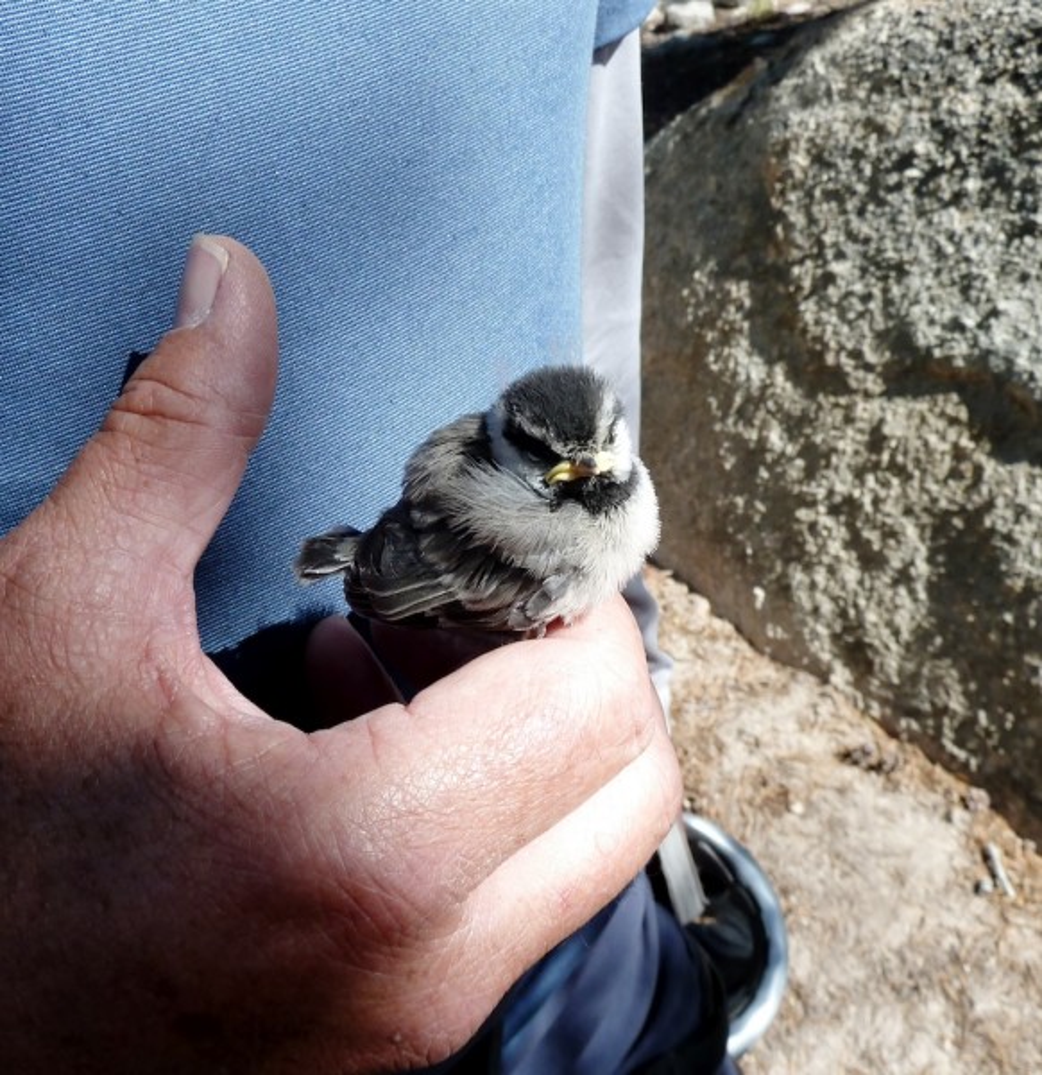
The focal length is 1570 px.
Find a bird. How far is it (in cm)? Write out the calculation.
Position in the image: (505, 516)
Edge pixels: (348, 599), (631, 448)
Size in the image = √((631 − 348)² + (599 − 448)²) = 321 px
True size ≈ 6.0 cm
Depth = focal length × true size / size in the image = 1570 × 6.0 / 321 = 29.3 cm
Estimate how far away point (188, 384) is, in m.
0.221
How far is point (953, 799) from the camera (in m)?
0.425
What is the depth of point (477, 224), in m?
0.272
